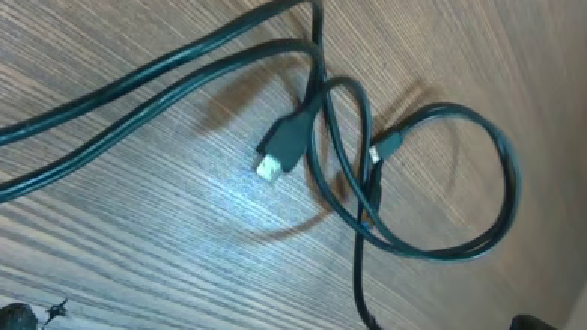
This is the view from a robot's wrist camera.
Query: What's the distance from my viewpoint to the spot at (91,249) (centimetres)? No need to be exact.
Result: 22
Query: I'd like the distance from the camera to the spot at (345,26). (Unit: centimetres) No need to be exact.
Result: 28
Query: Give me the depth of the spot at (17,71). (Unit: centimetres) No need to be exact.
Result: 18
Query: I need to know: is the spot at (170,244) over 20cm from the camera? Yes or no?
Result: yes
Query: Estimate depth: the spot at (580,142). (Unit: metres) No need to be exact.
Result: 0.63
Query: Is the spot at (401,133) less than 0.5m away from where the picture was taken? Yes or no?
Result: yes
